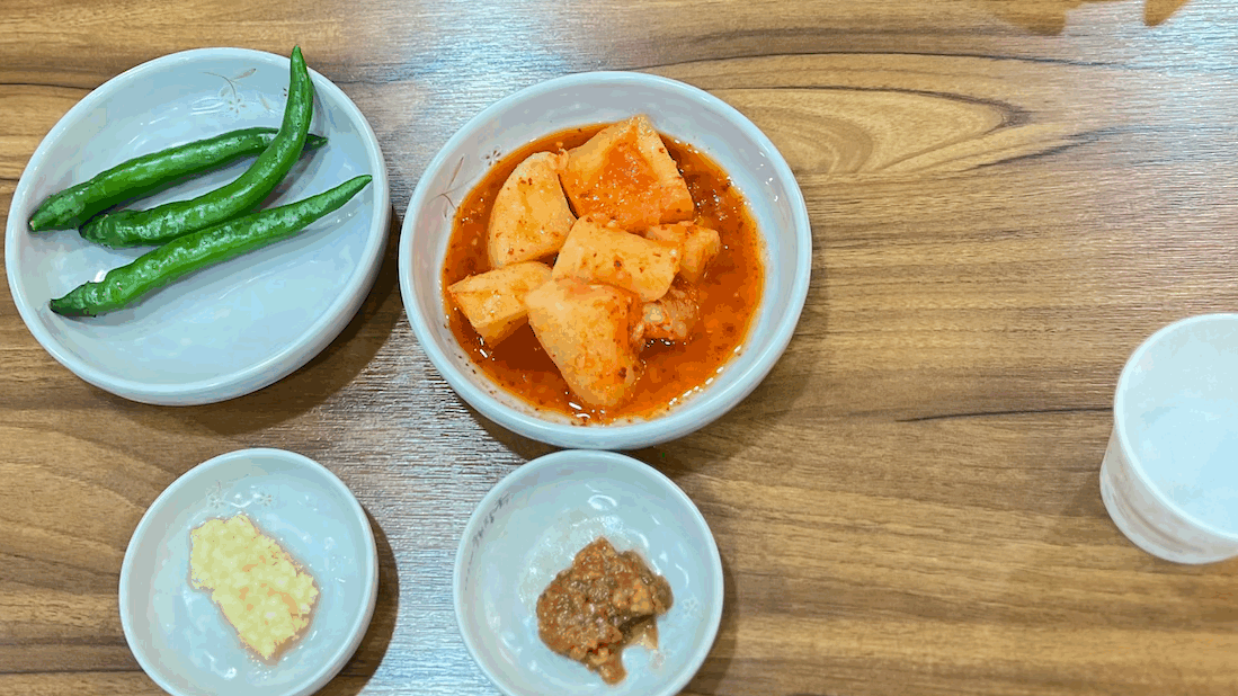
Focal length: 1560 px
[request] Estimate the distance from the camera to the white plastic cup at x=1236, y=440. (Unit: millimeters)
[reply] Somewhere near 452 mm.
[request] What's the depth of the green chili pepper at x=201, y=251 in this frame, in millimeters?
[reply] Somewhere near 530 mm.
[request] Taking depth into account, what's the distance between the white plastic cup at x=1236, y=440 and the small white dish at x=567, y=115, in millimeters?
[reply] Estimated: 228 mm.
